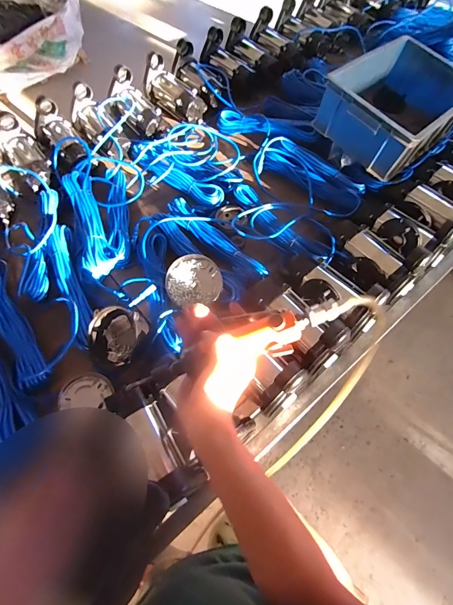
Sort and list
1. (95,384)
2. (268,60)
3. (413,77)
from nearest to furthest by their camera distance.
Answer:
1. (95,384)
2. (413,77)
3. (268,60)

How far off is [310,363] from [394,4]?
1.867 meters

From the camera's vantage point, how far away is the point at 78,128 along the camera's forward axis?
1.137 metres

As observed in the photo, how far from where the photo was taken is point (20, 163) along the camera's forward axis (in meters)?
1.077

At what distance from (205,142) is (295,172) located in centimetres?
35.5

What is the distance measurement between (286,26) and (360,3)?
0.464 metres

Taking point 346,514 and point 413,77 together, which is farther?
point 346,514

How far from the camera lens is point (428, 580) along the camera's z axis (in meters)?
1.290

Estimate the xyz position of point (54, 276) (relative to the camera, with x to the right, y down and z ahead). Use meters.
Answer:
(-0.436, -0.066, 0.837)

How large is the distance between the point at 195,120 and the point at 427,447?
1685mm

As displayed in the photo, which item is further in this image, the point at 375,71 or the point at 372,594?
the point at 372,594

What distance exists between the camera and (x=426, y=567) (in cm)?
131.5

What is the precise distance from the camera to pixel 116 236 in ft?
2.937

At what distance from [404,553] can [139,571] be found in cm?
140.9

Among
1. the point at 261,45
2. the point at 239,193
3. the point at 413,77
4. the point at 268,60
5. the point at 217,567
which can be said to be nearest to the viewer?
the point at 217,567

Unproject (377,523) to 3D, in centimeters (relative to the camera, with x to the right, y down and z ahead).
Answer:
(63.0, 91.8, 135.9)

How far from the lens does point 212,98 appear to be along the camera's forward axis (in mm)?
1190

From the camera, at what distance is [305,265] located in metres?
0.793

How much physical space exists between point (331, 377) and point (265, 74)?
3.774ft

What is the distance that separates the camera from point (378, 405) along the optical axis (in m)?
1.526

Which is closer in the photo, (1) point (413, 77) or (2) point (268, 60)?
(1) point (413, 77)

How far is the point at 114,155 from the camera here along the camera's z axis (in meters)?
1.075

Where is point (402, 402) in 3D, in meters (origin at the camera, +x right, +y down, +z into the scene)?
(0.877, 0.497, 1.619)
